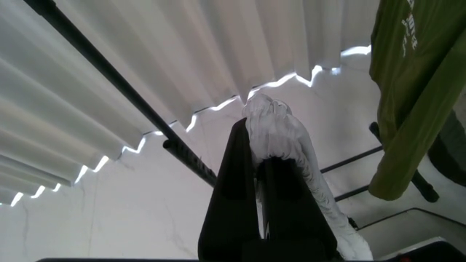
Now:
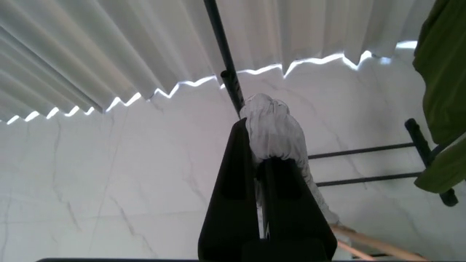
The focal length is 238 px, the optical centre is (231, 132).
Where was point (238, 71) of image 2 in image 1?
[199, 111]
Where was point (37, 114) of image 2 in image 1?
[0, 204]
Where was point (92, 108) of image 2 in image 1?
[58, 184]
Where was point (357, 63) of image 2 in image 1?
[310, 79]
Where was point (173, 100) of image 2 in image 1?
[143, 155]
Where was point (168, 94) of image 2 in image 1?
[136, 150]
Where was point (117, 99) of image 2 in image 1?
[84, 167]
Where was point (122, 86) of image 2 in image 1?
[87, 154]
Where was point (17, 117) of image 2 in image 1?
out of view
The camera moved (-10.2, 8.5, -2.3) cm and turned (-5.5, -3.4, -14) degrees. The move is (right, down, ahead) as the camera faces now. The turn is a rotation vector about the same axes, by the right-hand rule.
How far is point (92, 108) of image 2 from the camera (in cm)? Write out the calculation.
Same point in image 1: (58, 184)
Lens distortion: small
Without the rotation = (58, 184) rotated by (5.5, 3.4, 14) degrees = (76, 120)
Shift in x = 76 - 92 = -16 px
Pixels from centre = 76 - 231 = -155 px
Depth = (focal length * move right - pixels from centre * move ahead) / shift = (238 * (-10.2) - (-155) * (-2.3)) / (-16) = (-2427.6 - 356.5) / (-16) = -2784.1 / (-16) = 174.0 cm
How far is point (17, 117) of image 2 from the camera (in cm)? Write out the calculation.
Same point in image 1: out of view, so can't triangulate
Depth: about 187.1 cm
